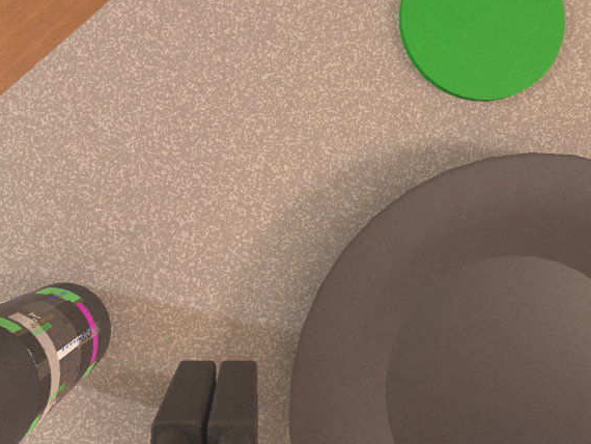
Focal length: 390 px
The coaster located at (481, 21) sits 22.5 cm from the camera.
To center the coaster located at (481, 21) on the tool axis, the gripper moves 14.0 cm right and 15.2 cm up.
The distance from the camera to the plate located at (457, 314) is 21.7 cm.
